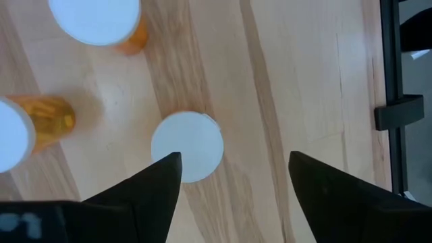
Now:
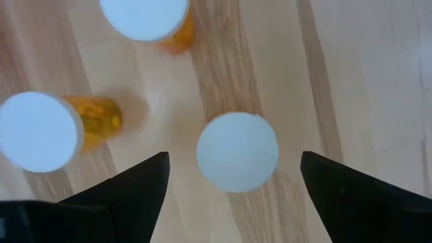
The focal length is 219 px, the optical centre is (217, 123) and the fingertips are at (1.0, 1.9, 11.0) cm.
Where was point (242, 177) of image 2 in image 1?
[193, 168]
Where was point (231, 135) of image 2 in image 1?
[182, 132]
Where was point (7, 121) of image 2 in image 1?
out of view
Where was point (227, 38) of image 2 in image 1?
[179, 41]
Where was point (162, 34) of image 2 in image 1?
[117, 39]
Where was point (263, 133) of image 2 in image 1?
[210, 131]
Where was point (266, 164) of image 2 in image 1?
[212, 157]
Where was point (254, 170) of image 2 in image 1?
[203, 162]
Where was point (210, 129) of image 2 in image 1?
[163, 127]
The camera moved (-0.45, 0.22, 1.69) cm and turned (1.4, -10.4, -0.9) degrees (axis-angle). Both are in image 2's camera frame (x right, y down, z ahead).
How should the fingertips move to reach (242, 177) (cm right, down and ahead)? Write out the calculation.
Match in image 1: (193, 168)
Lens distortion: small
With the camera's turn undone = (193, 168) rotated by (-1.4, 10.4, 0.9) degrees = (232, 173)
Disparity in x = 232 - 242 = -10 px
Pixels from centre = 232 - 217 = 15 px
Depth = (focal length * move right - pixels from centre * move ahead) / disparity = (219 * (-0.45) - 15 * 1.69) / (-10) = (-98.55 - 25.35) / (-10) = -123.9 / (-10) = 12.4 cm
Right of the camera = (x - centre x) * depth / focal length = (242 - 217) * 12.4 / 219 = 1.4 cm
Down from the camera = (y - centre y) * depth / focal length = (177 - 123) * 12.4 / 219 = 3.1 cm
Offset = (right, down, depth) - fingertips = (1.4, 3.1, 12.4) - (1.0, 1.9, 11.0) = (0.4, 1.2, 1.4) cm
Between the fingers? maybe
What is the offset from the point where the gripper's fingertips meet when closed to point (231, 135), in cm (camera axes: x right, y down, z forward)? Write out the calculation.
Match in image 1: (182, 132)
Lens distortion: small
With the camera's turn undone = (182, 132) rotated by (-1.4, 10.4, 0.9) degrees = (222, 137)
Disparity in x = 222 - 231 = -9 px, too small to triangulate
Estimated depth ≈ 11.7 cm
Right of the camera = (x - centre x) * depth / focal length = (231 - 217) * 11.7 / 219 = 0.7 cm
Down from the camera = (y - centre y) * depth / focal length = (135 - 123) * 11.7 / 219 = 0.6 cm
Offset = (right, down, depth) - fingertips = (0.7, 0.6, 11.7) - (1.0, 1.9, 11.0) = (-0.3, -1.3, 0.7) cm
Between the fingers? maybe
